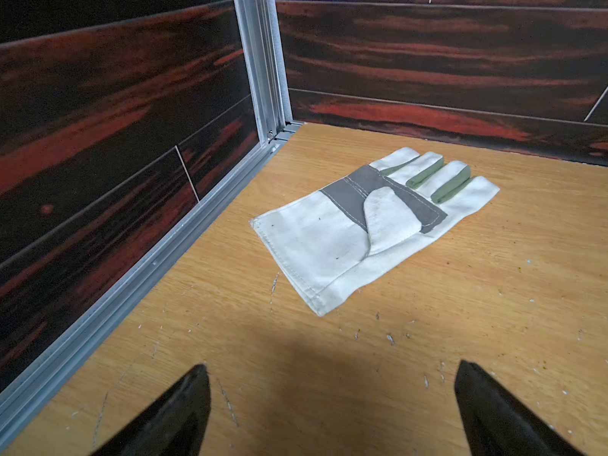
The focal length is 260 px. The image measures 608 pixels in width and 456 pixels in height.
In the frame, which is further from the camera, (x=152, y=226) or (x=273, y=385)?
(x=152, y=226)

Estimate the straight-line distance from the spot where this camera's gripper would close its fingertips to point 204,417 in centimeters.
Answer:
4.6

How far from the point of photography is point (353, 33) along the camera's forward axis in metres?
0.344

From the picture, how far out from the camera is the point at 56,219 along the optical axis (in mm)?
233

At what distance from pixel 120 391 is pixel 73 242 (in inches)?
5.49

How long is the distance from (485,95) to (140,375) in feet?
1.538

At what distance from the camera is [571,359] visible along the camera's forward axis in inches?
6.25

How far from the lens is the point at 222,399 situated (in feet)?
0.550

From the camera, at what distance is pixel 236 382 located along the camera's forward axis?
6.82 inches

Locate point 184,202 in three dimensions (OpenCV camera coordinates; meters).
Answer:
(-0.151, -0.030, 0.346)

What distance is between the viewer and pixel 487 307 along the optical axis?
19.0 centimetres

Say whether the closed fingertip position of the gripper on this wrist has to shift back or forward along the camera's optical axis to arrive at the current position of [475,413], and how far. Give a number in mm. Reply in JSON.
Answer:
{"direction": "back", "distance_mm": 18}

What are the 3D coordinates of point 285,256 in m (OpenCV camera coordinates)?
(-0.015, 0.025, 0.241)

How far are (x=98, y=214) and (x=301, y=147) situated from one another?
251 millimetres

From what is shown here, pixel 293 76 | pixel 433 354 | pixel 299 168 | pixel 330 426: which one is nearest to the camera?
pixel 330 426

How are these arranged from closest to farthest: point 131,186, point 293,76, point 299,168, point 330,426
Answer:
point 330,426 < point 131,186 < point 299,168 < point 293,76

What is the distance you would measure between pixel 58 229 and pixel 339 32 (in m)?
0.378

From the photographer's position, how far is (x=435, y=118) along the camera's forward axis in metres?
0.374

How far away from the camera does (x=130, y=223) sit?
0.289m

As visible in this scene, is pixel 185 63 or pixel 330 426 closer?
pixel 330 426

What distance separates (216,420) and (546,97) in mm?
475

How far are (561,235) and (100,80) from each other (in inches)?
17.68

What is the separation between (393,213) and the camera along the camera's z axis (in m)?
0.253

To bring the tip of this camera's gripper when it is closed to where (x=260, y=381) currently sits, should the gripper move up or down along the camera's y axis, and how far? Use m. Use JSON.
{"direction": "down", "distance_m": 0.044}

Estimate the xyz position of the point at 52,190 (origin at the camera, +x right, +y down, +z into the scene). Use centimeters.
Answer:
(-20.1, -2.8, 22.7)

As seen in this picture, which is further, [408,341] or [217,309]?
[217,309]

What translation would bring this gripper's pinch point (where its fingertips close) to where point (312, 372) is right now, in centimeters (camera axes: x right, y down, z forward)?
(-0.3, 4.1, 7.8)
